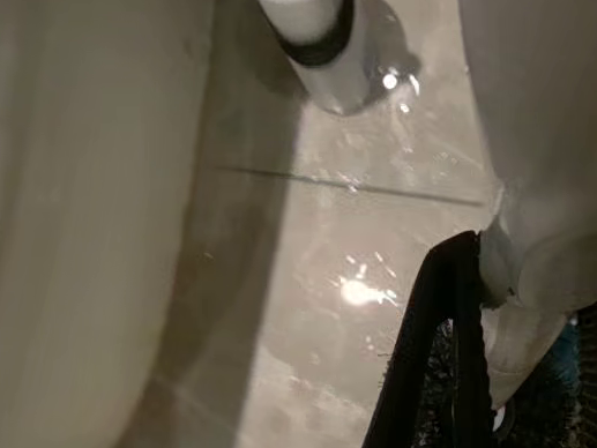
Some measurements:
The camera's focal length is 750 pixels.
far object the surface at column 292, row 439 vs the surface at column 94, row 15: the surface at column 292, row 439
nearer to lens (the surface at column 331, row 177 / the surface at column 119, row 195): the surface at column 119, row 195
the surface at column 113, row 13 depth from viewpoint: 0.54 meters
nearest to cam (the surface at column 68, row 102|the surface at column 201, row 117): the surface at column 68, row 102
